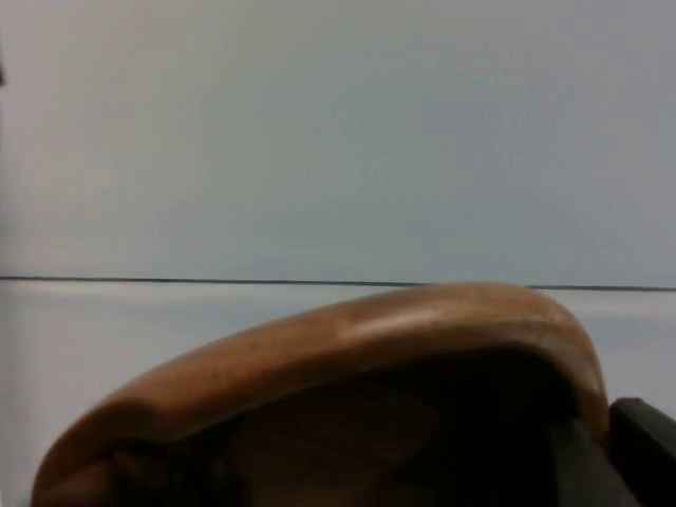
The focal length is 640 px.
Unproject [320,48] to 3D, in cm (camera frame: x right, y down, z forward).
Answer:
(-1.3, -18.2, 52.5)

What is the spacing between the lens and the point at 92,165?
546 millimetres

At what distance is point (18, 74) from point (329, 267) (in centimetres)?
30.2

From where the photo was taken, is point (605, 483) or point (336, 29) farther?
point (336, 29)

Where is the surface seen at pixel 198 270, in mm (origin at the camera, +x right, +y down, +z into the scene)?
(-122, -1, 565)

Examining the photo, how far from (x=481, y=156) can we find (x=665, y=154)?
154 mm

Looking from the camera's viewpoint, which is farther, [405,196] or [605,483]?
[405,196]

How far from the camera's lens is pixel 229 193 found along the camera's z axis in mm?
551

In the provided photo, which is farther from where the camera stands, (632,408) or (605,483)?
(632,408)

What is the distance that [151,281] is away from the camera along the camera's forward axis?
570 millimetres

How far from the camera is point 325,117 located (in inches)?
21.16

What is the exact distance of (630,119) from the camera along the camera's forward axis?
538 millimetres

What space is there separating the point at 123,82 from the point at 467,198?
0.986 ft

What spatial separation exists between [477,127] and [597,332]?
0.697 feet

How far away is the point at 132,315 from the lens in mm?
575

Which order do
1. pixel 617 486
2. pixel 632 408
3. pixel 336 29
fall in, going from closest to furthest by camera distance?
pixel 617 486 < pixel 632 408 < pixel 336 29

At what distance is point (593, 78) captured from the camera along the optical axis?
531 mm

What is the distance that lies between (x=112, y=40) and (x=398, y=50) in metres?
0.231

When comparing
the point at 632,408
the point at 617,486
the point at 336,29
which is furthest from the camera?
the point at 336,29

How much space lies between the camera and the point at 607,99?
0.535 meters

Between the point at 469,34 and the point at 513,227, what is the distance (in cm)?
16.3

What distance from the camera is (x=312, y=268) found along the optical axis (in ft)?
1.854

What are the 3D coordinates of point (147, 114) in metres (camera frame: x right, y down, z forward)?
(-0.156, -0.130, 0.535)
